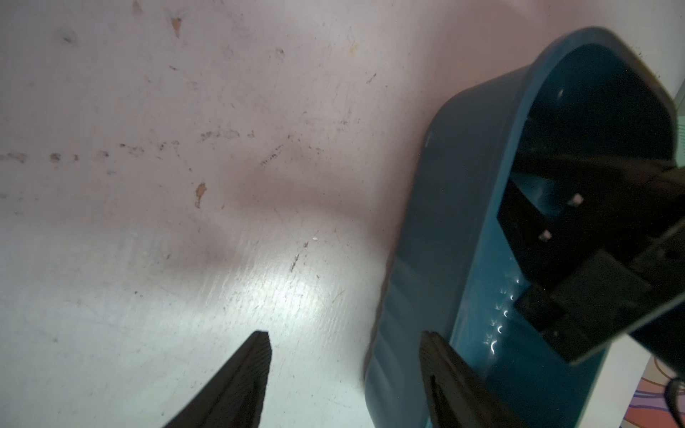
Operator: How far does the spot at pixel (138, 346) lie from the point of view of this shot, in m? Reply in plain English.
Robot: Depth: 0.110 m.
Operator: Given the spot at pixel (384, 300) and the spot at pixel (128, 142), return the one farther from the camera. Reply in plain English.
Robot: I think the spot at pixel (384, 300).
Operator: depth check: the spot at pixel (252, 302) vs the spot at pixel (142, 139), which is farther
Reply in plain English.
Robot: It's the spot at pixel (252, 302).
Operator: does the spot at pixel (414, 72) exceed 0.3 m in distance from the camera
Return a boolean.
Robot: False
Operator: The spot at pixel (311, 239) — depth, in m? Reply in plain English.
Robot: Approximately 0.133 m.
